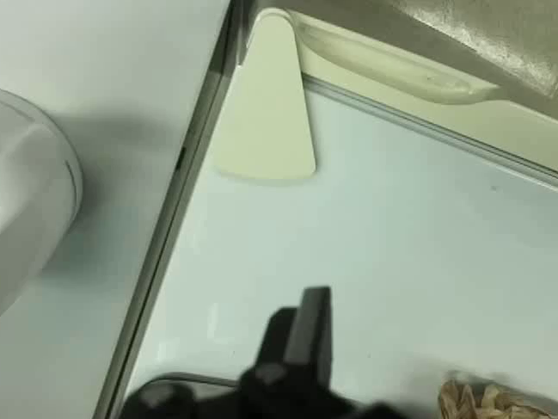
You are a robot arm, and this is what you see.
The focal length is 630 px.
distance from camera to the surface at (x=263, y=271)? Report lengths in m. 0.412 metres
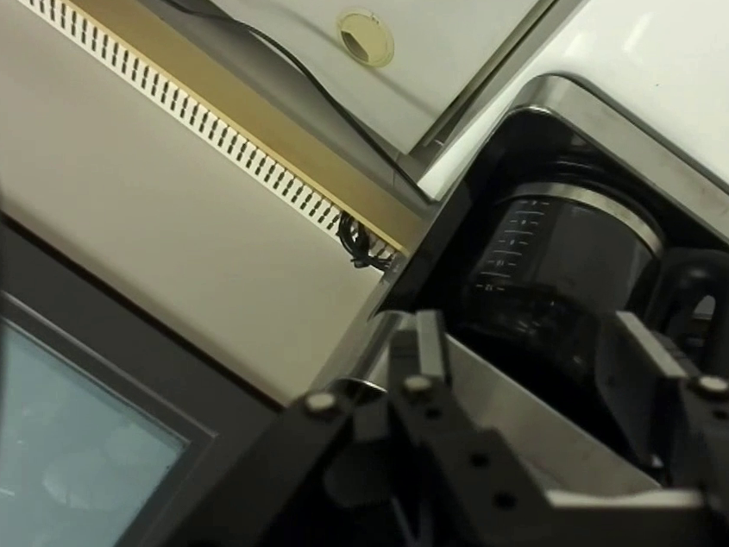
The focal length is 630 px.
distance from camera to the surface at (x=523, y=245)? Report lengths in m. 0.398 metres
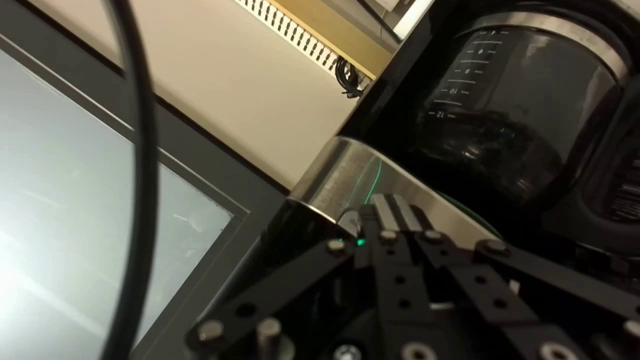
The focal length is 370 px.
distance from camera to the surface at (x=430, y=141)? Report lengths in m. 0.245 metres
